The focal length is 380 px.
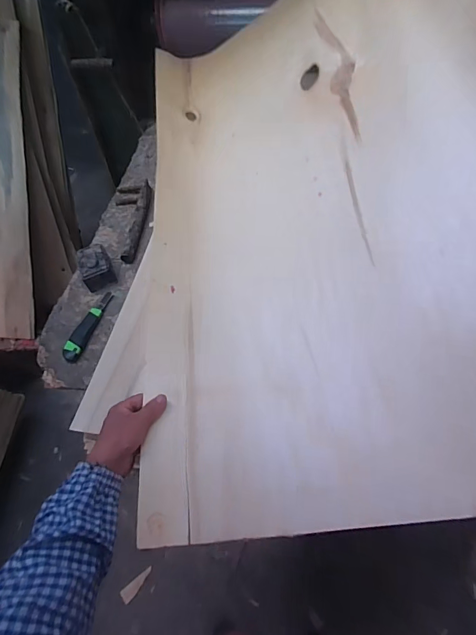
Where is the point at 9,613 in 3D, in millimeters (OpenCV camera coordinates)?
(-207, 268, 348)

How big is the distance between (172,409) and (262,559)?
0.925 m

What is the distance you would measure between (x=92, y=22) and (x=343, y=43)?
0.832 meters

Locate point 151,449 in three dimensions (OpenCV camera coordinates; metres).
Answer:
(-0.124, 0.188, 0.546)

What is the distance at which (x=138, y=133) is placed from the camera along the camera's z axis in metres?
1.374

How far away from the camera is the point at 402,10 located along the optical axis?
0.739 metres

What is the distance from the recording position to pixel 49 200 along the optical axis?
1.585 metres

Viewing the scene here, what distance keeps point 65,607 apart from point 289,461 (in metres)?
0.316

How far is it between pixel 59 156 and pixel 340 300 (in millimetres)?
1476

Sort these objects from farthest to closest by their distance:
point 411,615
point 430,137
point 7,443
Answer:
1. point 7,443
2. point 411,615
3. point 430,137

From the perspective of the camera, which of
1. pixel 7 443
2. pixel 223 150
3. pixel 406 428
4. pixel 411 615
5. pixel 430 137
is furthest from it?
pixel 7 443

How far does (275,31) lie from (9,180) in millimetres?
1094

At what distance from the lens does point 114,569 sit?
119.9cm

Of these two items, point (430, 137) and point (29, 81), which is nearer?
point (430, 137)

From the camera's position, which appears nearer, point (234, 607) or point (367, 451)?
point (367, 451)

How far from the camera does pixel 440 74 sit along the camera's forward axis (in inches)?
25.43

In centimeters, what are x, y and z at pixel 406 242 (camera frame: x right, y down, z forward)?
(27.2, -12.1, 61.8)

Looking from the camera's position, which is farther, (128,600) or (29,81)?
(29,81)

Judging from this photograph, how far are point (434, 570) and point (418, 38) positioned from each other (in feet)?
4.740

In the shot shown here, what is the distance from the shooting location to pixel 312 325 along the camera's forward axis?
64.3 cm

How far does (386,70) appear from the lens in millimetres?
725

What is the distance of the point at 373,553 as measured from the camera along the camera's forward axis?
4.156 feet

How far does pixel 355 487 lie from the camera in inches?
20.74
